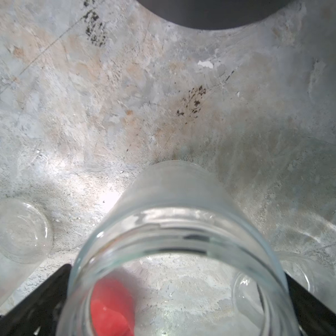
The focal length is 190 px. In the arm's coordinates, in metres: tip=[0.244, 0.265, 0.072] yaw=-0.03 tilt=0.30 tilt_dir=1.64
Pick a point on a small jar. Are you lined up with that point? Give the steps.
Small jar: pixel (19, 230)
Where the gripper would land: (167, 214)
Error right in the picture ≈ -0.136 m
Error up in the picture ≈ -0.018 m
Picture right, in the arm's axes = (cos(yaw), sin(yaw)) = (cos(-0.03), sin(-0.03)) = (1.000, -0.030)
Picture up, in the arm's axes = (-sin(yaw), cos(yaw)) = (0.030, 1.000)
Move = error right × picture right + error up × picture up = -0.136 × (1.000, -0.030) + (-0.018) × (0.030, 1.000) = (-0.137, -0.014) m
Goal = tip + move = (0.244, 0.265) + (-0.137, -0.014) = (0.107, 0.251) m
Length of the move = √((-0.137)² + (-0.014)²) = 0.138 m
Lined up (within 0.02 m)? 0.138 ≥ 0.02, so no
